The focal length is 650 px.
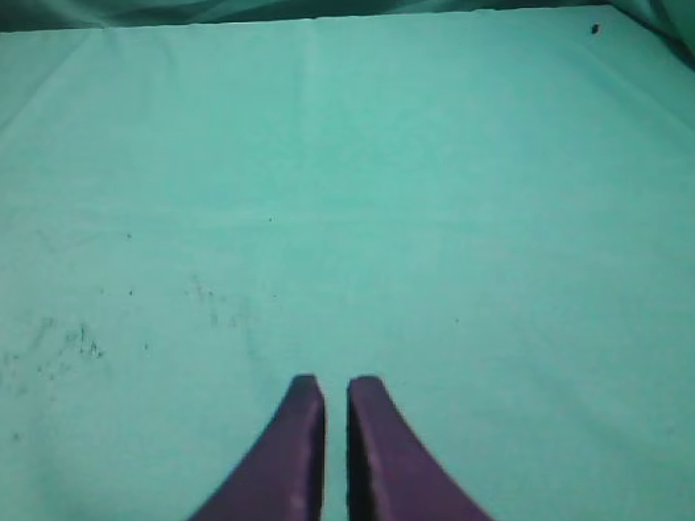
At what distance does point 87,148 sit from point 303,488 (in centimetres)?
44.3

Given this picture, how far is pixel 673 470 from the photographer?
25.7 centimetres

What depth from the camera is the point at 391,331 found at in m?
0.316

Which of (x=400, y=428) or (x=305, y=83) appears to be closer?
(x=400, y=428)

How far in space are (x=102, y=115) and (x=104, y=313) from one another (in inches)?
9.20

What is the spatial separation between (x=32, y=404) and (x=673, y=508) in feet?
0.868

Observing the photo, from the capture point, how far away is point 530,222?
379 mm

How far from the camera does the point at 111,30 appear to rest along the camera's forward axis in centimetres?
65.0

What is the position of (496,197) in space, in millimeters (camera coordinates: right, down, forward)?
(91, -39, 398)

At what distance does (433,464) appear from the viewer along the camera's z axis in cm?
8.7

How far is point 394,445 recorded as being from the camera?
9.1 cm

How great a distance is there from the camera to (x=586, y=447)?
26.6 cm

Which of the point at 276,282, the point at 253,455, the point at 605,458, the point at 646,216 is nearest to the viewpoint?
the point at 253,455

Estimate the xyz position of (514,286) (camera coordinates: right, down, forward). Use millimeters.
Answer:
(86, 13, 338)

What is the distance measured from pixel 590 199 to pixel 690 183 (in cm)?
6.5

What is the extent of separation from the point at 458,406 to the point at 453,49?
15.16 inches

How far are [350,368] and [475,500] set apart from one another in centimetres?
7.9

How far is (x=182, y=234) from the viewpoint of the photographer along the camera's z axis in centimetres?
38.3

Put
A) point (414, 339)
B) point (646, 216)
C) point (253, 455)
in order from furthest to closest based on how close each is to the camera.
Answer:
point (646, 216), point (414, 339), point (253, 455)

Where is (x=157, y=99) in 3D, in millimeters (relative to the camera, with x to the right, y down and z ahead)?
(-156, -132, 524)

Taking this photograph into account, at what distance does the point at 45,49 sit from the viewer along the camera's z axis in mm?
622

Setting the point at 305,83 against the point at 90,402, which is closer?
the point at 90,402

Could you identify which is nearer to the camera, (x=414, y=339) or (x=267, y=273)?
(x=414, y=339)
